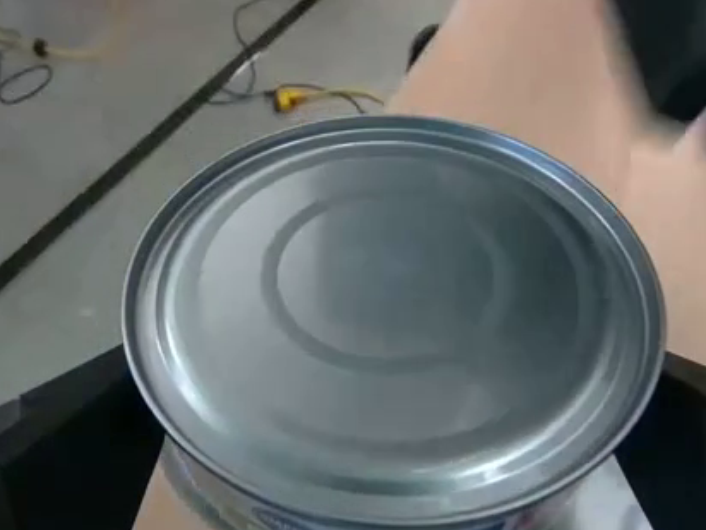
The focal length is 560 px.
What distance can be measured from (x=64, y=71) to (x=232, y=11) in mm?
728

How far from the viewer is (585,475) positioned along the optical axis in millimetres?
73

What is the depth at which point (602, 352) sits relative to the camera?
0.082 m

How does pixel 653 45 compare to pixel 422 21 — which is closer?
pixel 653 45

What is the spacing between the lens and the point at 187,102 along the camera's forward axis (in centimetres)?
191.8

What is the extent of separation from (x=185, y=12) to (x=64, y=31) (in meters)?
0.500

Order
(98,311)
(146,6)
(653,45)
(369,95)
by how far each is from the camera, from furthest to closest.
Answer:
1. (146,6)
2. (369,95)
3. (98,311)
4. (653,45)

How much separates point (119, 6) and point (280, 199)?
2.693 meters

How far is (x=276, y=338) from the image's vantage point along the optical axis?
0.086m

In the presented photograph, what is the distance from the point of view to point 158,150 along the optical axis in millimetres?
1764

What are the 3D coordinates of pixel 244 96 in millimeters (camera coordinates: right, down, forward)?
(-385, -593, 1936)

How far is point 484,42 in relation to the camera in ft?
0.944

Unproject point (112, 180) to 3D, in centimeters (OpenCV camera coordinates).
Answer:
(-73.9, -25.8, 167.0)

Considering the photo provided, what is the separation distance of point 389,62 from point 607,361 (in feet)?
7.007

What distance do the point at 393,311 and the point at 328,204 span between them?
0.024 meters

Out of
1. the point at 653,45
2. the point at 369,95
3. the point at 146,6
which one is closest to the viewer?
the point at 653,45

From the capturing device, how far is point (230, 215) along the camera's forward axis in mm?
98

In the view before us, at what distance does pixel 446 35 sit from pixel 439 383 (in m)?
0.257

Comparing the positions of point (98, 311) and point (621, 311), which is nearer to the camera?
point (621, 311)

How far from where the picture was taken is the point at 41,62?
2069 mm

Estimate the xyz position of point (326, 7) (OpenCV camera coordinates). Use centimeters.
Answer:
(-11.3, -108.8, 232.2)

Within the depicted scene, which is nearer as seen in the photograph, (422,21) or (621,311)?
(621,311)

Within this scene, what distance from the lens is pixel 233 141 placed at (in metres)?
1.790
